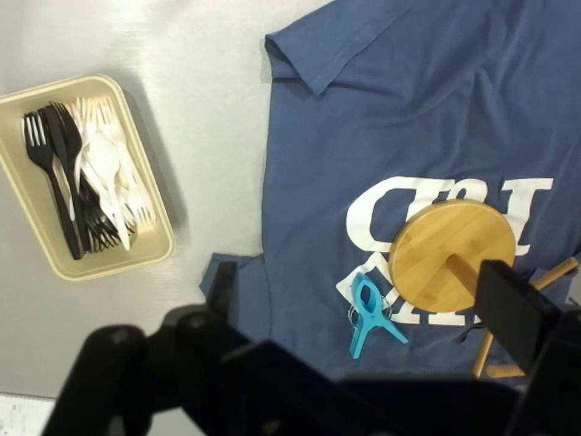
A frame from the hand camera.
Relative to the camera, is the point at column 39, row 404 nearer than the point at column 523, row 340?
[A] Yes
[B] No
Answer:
[B] No
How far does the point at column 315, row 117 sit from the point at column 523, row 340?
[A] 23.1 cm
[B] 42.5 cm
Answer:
[B] 42.5 cm
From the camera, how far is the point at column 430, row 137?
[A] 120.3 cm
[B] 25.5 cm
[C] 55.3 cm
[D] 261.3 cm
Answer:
[C] 55.3 cm
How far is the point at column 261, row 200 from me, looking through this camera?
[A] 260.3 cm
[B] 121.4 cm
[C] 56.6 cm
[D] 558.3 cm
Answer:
[C] 56.6 cm
